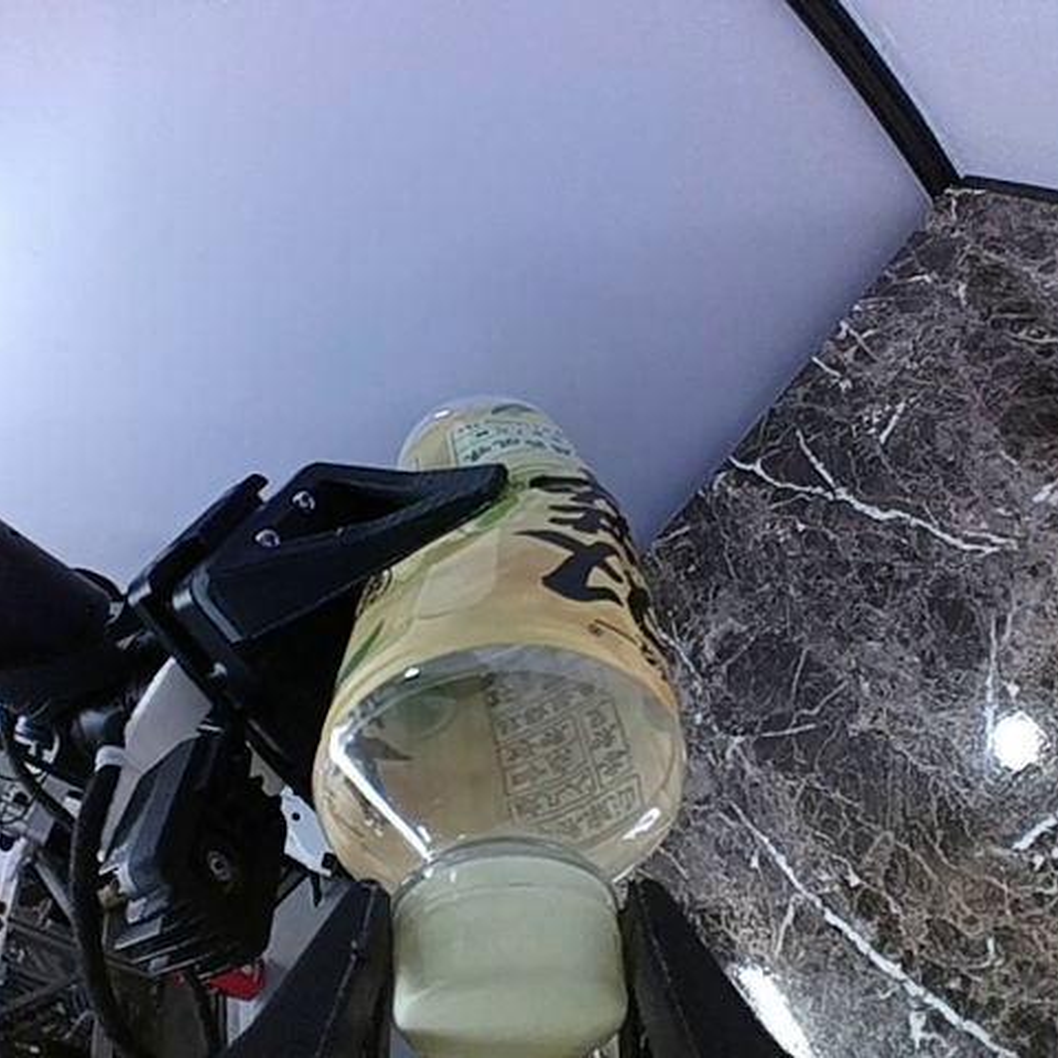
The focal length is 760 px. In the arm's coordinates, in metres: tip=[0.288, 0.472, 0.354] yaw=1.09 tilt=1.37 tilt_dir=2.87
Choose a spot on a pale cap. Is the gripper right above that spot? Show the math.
Pale cap: at (505, 957)
Going straight down, the gripper lands at: (1027, 1005)
Gap right in the picture ≈ 0.007 m, after correcting for the viewing angle (in raw pixels, the point is left of the landing spot)
Gap up in the picture ≈ -0.010 m, after correcting for the viewing angle (in raw pixels, the point is above the landing spot)
Picture right, in the arm's axes = (cos(yaw), sin(yaw)) = (cos(1.09), sin(1.09)) = (0.462, 0.887)
Picture up, in the arm's axes = (-sin(yaw), cos(yaw)) = (-0.887, 0.462)
Move = gap right × picture right + gap up × picture up = 0.007 × (0.462, 0.887) + (-0.010) × (-0.887, 0.462) = (0.012, 0.002) m
New position = tip + move = (0.288, 0.472) + (0.012, 0.002) = (0.300, 0.474) m
Length of the move = √(0.012² + 0.002²) = 0.012 m
Lined up (within 0.02 m)? 0.012 < 0.02, so yes
